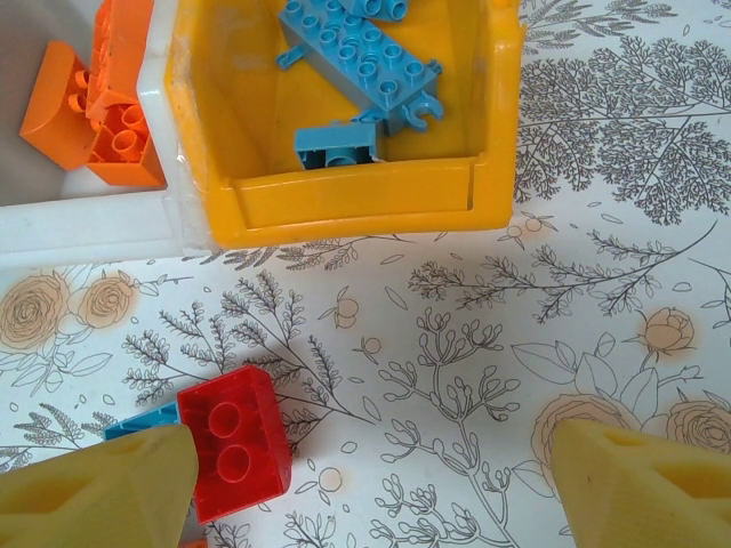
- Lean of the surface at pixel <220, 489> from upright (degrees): 83
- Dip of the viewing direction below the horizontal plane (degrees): 67
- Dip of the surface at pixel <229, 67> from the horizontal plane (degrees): 88
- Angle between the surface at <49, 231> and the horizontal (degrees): 41
